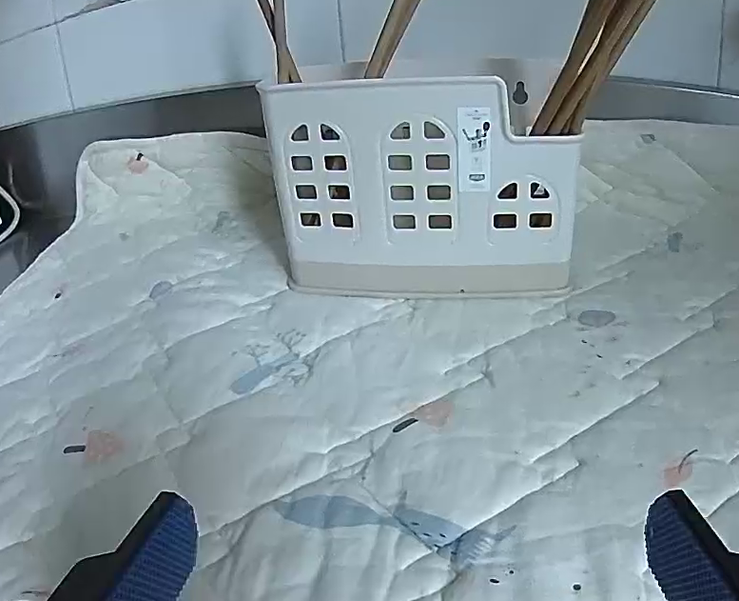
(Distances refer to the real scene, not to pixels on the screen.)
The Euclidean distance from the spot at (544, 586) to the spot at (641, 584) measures 3.9 centimetres.
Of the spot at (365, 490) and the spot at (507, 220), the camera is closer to the spot at (365, 490).
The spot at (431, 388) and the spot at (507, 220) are 11.6 centimetres apart.
